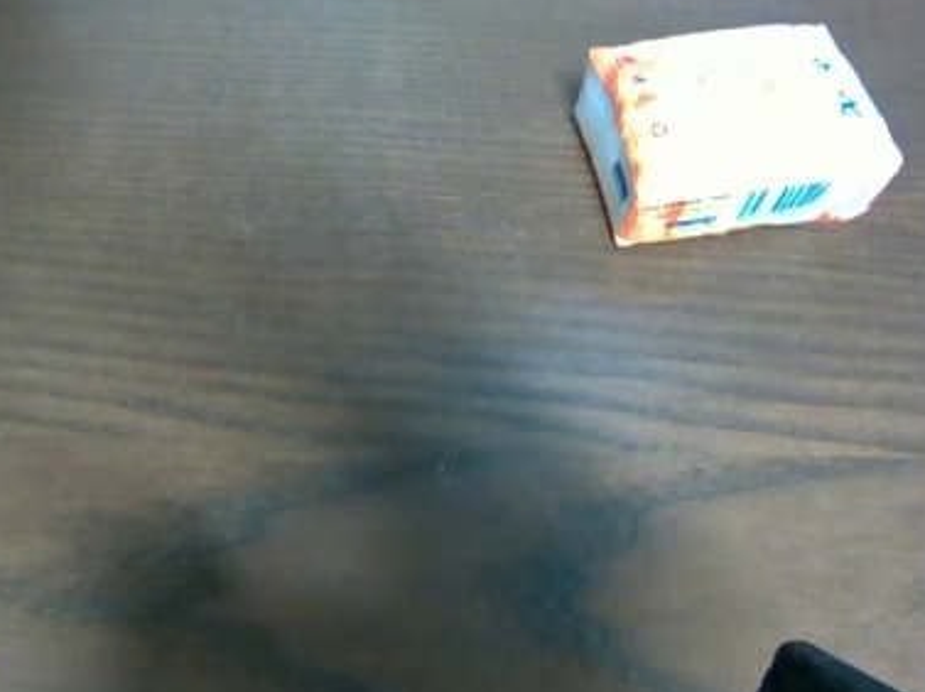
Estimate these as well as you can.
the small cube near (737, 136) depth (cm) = 20.7
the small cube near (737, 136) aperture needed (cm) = 7.5
